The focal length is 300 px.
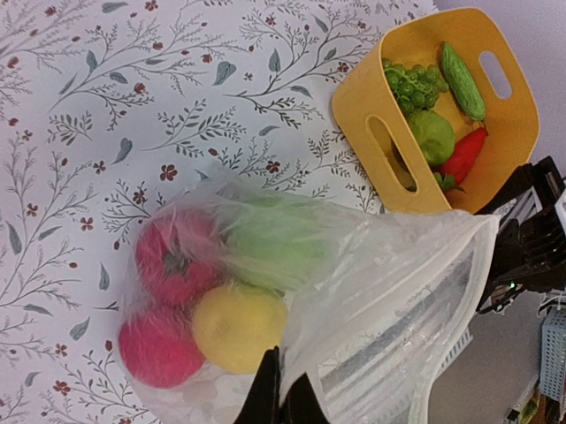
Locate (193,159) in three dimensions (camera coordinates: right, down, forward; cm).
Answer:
(-8.4, -4.7, 27.9)

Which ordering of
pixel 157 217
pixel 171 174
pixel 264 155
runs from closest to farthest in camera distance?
pixel 157 217
pixel 171 174
pixel 264 155

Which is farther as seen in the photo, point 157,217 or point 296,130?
point 296,130

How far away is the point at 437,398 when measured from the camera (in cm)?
37.2

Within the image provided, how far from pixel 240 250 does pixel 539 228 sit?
20.8cm

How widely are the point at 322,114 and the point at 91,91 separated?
25.1cm

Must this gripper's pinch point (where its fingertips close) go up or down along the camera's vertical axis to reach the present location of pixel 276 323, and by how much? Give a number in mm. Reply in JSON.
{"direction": "down", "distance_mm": 28}

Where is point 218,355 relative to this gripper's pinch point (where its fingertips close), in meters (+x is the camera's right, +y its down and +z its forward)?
(-0.045, 0.055, 0.104)

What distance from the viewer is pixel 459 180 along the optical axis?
0.35m

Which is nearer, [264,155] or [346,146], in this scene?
[264,155]

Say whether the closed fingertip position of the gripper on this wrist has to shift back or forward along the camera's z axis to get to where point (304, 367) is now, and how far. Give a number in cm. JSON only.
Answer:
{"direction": "back", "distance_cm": 1.7}

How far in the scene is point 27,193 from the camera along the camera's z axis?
0.726 feet

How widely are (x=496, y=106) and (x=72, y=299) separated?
61.7 cm

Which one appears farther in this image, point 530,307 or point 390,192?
point 530,307

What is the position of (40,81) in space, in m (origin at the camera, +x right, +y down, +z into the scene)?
(-0.250, -0.132, 0.226)

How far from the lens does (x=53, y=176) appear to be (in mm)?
232

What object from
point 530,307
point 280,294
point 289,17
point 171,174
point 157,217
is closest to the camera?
point 280,294

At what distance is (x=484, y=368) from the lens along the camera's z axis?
1.369 ft

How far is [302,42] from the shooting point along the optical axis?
32.6 cm

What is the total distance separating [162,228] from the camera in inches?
9.26

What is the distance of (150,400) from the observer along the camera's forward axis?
0.784ft

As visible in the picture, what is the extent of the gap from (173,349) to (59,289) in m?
0.14

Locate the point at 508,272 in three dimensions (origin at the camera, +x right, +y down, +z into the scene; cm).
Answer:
(20.7, 5.9, 21.6)

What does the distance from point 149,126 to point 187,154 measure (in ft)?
0.15

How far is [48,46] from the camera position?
228 mm

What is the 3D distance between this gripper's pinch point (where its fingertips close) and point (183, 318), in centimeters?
14.0

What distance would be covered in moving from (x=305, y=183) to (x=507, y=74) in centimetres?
36.4
